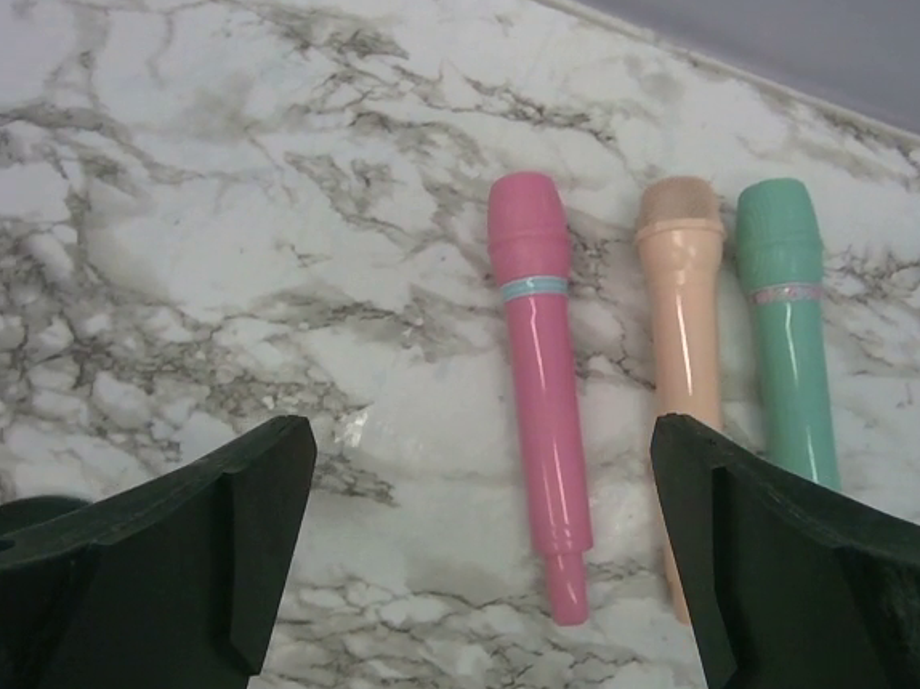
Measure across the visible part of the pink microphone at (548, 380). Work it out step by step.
Physical span ≈ 23.5 cm
Opposite edges: (519, 174), (583, 623)
Apparent span = √((583 - 519)² + (623 - 174)²) = 454 px
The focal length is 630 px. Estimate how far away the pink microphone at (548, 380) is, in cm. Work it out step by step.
Distance from the camera = focal length × physical span / apparent span = 630 × 23.5 / 454 = 32.6 cm
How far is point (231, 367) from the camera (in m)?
0.35
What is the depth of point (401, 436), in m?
0.35
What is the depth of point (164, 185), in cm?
37.8
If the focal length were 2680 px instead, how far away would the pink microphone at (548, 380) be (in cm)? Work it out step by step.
Distance from the camera = focal length × physical span / apparent span = 2680 × 23.5 / 454 = 138.7 cm
